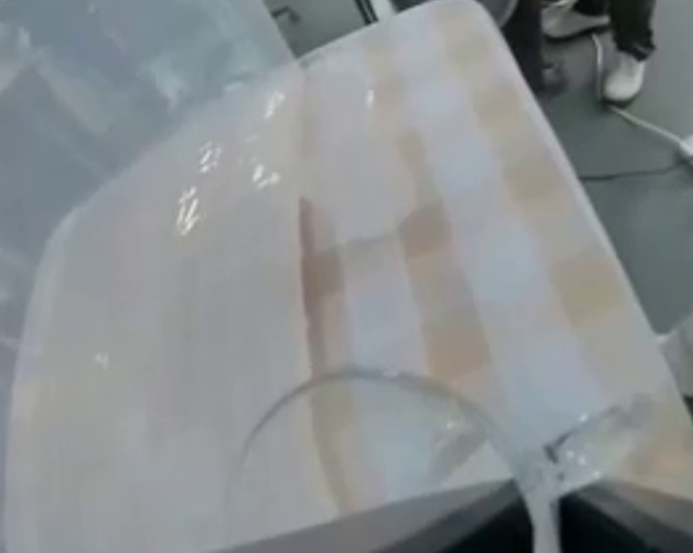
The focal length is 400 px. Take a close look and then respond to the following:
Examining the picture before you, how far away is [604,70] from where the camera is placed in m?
0.98

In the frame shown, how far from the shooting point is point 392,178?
0.862 ft

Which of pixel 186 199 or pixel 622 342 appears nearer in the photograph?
pixel 622 342

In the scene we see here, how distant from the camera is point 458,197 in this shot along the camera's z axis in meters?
0.23

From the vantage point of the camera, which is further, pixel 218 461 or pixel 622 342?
pixel 218 461

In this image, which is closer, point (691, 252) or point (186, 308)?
point (186, 308)

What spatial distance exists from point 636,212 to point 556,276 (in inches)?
34.25

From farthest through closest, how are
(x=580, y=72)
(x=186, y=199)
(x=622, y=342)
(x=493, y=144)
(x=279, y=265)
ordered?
(x=580, y=72) → (x=186, y=199) → (x=279, y=265) → (x=493, y=144) → (x=622, y=342)

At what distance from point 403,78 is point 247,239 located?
0.555ft

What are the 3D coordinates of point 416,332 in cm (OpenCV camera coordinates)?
(3.5, 2.9, 20.8)

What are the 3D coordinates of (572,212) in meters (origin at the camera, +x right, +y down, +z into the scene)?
(0.114, -0.035, 0.183)

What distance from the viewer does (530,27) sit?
3.110ft

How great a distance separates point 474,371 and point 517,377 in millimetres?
21

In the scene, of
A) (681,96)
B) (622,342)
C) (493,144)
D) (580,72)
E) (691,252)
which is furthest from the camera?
(580,72)

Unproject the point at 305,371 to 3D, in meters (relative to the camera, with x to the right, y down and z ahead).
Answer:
(-0.025, 0.054, 0.240)

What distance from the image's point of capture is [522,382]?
0.17 m

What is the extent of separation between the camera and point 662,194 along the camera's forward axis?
767 mm

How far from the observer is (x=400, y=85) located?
0.30m

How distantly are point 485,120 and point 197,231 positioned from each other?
0.25 metres

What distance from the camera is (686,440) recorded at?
0.370 ft

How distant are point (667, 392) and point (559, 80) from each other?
49.96 inches

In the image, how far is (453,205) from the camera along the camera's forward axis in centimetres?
22.7

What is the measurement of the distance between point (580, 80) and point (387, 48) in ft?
3.55
